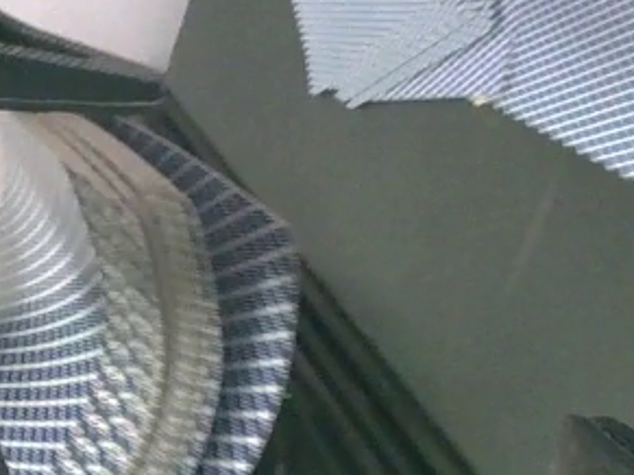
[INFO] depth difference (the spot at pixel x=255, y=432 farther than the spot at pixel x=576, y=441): 0.03 m
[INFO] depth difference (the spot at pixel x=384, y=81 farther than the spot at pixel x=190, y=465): 0.24 m
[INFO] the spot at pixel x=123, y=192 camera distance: 0.13 m
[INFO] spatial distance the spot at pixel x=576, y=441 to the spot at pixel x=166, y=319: 0.06 m
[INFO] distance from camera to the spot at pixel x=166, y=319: 0.12 m
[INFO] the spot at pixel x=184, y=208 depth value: 0.13 m
